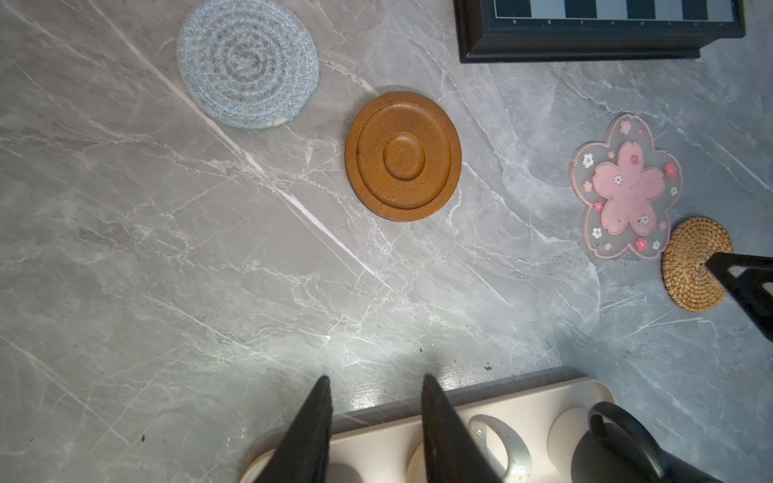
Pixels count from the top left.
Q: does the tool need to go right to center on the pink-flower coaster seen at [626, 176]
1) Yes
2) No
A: 1
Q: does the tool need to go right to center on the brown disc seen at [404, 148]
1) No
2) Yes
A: 2
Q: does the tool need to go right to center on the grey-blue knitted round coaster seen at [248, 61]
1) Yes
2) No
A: 2
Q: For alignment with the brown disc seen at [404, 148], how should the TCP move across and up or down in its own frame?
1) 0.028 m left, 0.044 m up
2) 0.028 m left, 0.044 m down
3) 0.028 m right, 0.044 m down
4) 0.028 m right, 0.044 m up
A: 4
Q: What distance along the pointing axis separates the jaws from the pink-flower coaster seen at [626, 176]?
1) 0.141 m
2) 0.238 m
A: 2
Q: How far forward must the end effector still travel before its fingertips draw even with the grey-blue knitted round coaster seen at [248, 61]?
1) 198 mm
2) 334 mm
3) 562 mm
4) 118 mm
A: 1
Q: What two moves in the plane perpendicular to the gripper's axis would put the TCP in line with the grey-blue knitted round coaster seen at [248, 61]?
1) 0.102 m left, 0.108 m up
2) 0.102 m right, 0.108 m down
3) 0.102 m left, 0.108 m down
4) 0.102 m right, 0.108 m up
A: 1
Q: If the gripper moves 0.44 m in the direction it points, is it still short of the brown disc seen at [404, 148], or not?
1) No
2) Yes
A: 1
